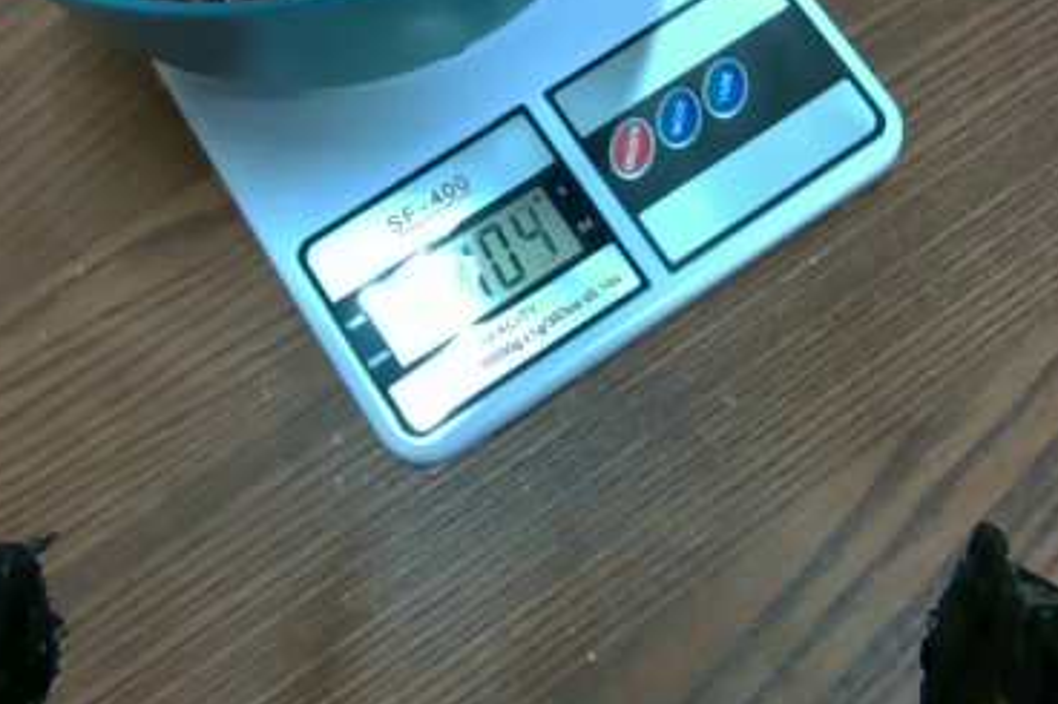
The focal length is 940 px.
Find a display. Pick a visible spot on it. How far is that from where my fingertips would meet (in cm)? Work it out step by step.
Where the fingertips would meet: at (500, 600), depth ~ 9.5 cm
Display: at (501, 254), depth ~ 22.8 cm
Forward = object depth - fingertip depth = 22.8 - 9.5 = 13.3 cm
Right of the fingertips ~ -0.1 cm
Down from the fingertips ~ -3.8 cm
Straight-line distance = sqrt(forward**2 + right**2 + down**2) = sqrt(13.3**2 + (-0.1)**2 + (-3.8)**2) = 13.8 cm
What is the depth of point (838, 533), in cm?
21.9
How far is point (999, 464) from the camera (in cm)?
22.1
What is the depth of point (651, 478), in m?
0.226
